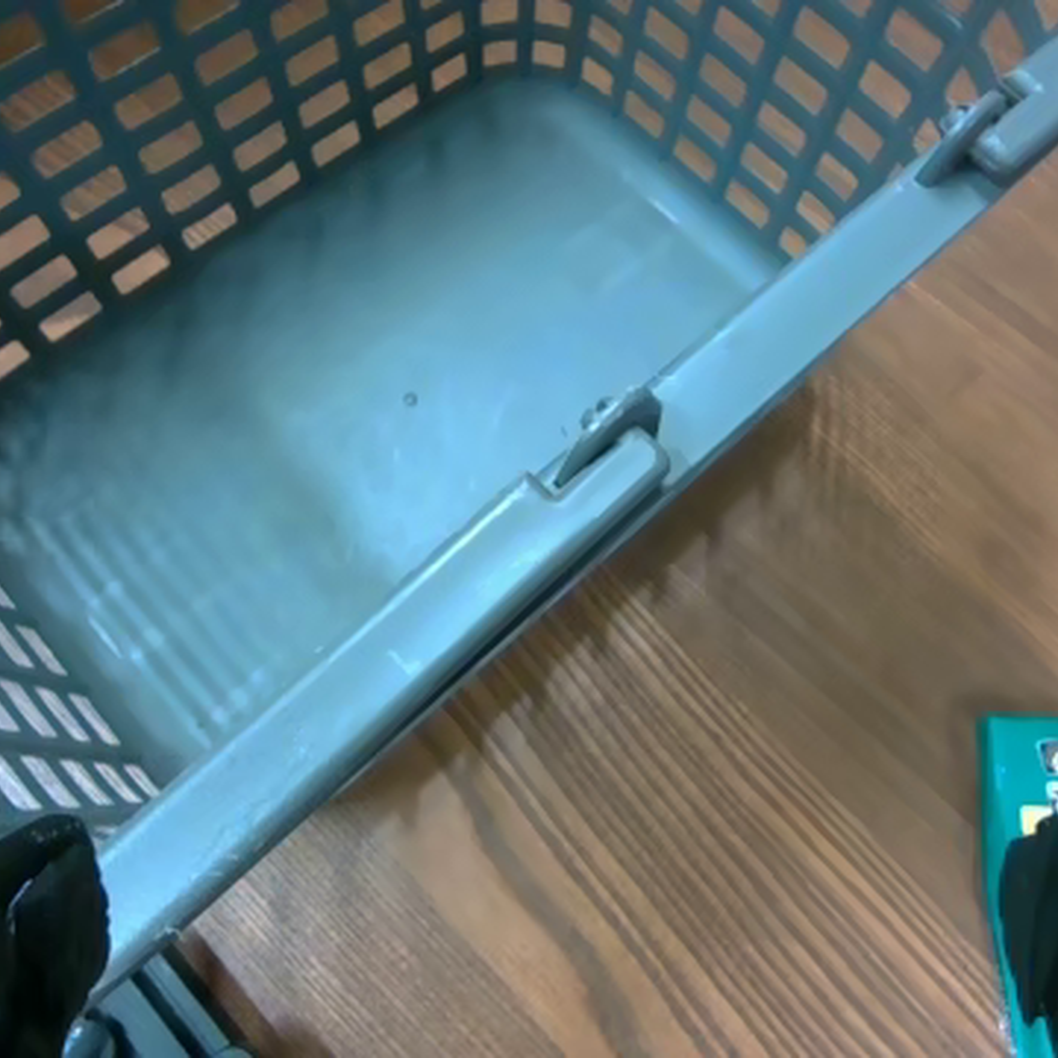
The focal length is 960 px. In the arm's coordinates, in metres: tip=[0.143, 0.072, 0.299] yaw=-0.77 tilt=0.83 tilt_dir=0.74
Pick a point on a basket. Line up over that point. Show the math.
Basket: at (504, 545)
Going straight down, the gripper lands at: (512, 891)
Gap right in the picture ≈ -0.007 m
Gap up in the picture ≈ 0.055 m
Picture right, in the arm's axes = (cos(yaw), sin(yaw)) = (cos(-0.77), sin(-0.77)) = (0.718, -0.696)
Picture up, in the arm's axes = (-sin(yaw), cos(yaw)) = (0.696, 0.718)
Move = gap right × picture right + gap up × picture up = -0.007 × (0.718, -0.696) + 0.055 × (0.696, 0.718) = (0.033, 0.044) m
New position = tip + move = (0.143, 0.072) + (0.033, 0.044) = (0.176, 0.116) m
Length of the move = √(0.033² + 0.044²) = 0.055 m
Lined up to begin with (within 0.02 m)? 0.055 ≥ 0.02, so no
